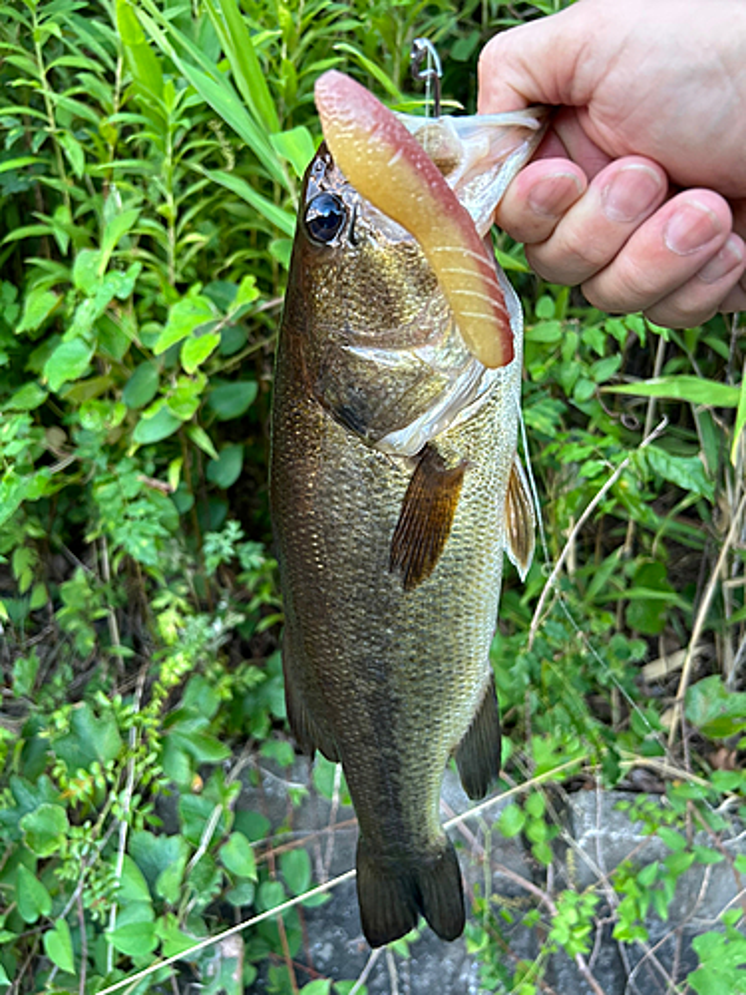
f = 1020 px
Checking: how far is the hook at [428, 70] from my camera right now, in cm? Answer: Close to 35.7 cm.
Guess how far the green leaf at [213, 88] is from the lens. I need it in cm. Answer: Its depth is about 46.0 cm.
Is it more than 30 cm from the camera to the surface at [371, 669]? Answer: Yes.
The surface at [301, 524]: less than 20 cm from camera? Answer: No.
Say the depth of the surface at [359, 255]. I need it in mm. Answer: 372 mm from the camera.
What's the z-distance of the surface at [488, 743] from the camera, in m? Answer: I'd say 0.447 m.
